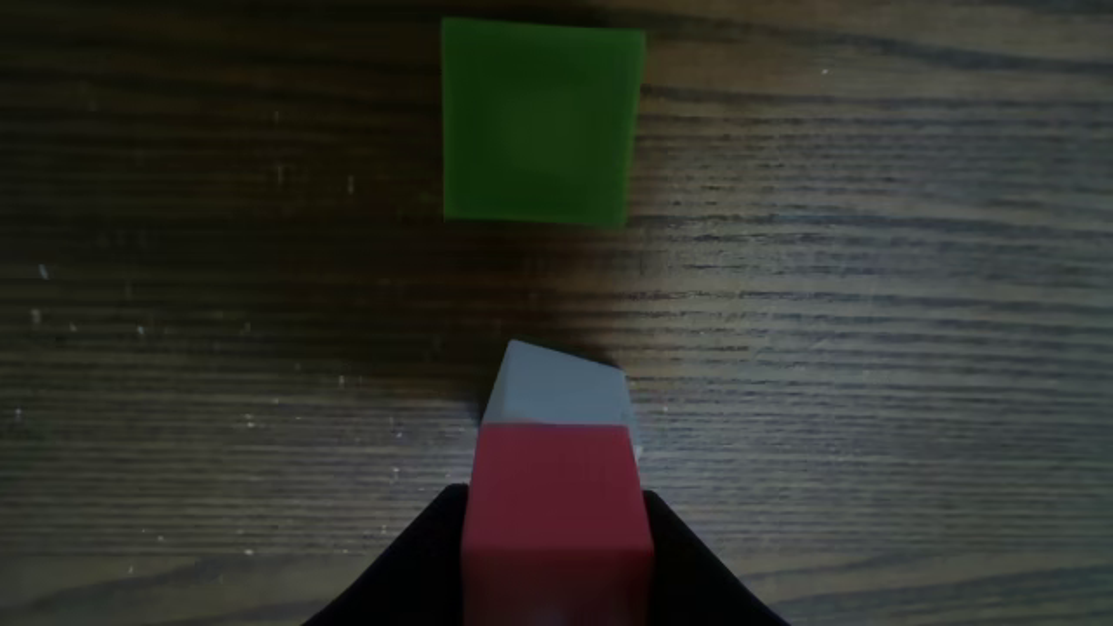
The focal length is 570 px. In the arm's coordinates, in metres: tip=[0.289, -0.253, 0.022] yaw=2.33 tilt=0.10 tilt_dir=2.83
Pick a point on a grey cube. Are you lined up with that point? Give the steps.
Grey cube: pixel (560, 392)
Spot straight below the gripper: (541, 415)
Gap right in the picture ≈ 0.004 m
Gap up in the picture ≈ 0.014 m
Picture right, in the arm's axes = (cos(yaw), sin(yaw)) = (cos(2.33), sin(2.33)) = (-0.688, 0.725)
Picture up, in the arm's axes = (-sin(yaw), cos(yaw)) = (-0.725, -0.688)
Move = gap right × picture right + gap up × picture up = 0.004 × (-0.688, 0.725) + 0.014 × (-0.725, -0.688) = (-0.013, -0.007) m
Target = tip + move = (0.289, -0.253) + (-0.013, -0.007) = (0.276, -0.260) m
Distance to move = √((-0.013)² + (-0.007)²) = 0.015 m
Lined up (within 0.02 m)? 0.015 < 0.02, so yes
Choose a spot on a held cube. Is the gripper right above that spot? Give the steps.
Held cube: pixel (557, 492)
Spot straight below the gripper: (541, 415)
Gap right in the picture ≈ 0.002 m
Gap up in the picture ≈ 0.016 m, after correcting for the viewing angle (in raw pixels, the point is below the landing spot)
Picture right, in the arm's axes = (cos(yaw), sin(yaw)) = (cos(2.33), sin(2.33)) = (-0.688, 0.725)
Picture up, in the arm's axes = (-sin(yaw), cos(yaw)) = (-0.725, -0.688)
Move = gap right × picture right + gap up × picture up = 0.002 × (-0.688, 0.725) + 0.016 × (-0.725, -0.688) = (-0.013, -0.010) m
Target = tip + move = (0.289, -0.253) + (-0.013, -0.010) = (0.276, -0.263) m
Distance to move = √((-0.013)² + (-0.010)²) = 0.016 m
Lined up (within 0.02 m)? 0.016 < 0.02, so yes
